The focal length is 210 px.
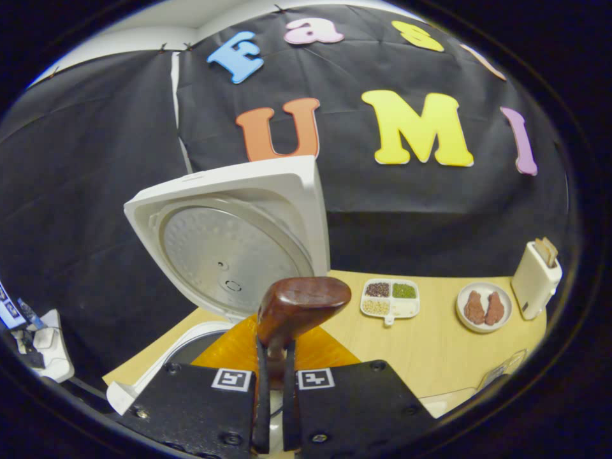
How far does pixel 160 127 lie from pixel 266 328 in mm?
905

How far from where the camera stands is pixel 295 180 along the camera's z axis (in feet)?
0.40

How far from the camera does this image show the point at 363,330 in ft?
1.38

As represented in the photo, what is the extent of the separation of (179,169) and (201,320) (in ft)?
2.09

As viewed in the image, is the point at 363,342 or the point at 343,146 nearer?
the point at 363,342

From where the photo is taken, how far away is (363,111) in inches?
21.91

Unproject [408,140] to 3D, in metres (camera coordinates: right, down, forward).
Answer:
(0.351, -0.324, 0.556)

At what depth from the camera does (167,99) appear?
0.53 m

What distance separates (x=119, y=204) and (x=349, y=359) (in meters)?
1.09

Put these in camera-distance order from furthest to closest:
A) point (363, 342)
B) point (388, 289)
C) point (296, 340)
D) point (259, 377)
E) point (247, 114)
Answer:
point (247, 114) > point (388, 289) > point (363, 342) > point (296, 340) > point (259, 377)

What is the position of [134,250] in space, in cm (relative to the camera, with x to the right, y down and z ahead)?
(-85.6, 11.7, 76.8)

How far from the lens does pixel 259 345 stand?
93 mm

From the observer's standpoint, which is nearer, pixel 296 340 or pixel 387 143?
pixel 296 340

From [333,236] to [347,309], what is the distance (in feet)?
1.06

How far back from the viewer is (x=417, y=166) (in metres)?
0.58

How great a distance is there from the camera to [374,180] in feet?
2.09

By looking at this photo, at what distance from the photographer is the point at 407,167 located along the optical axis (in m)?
0.59
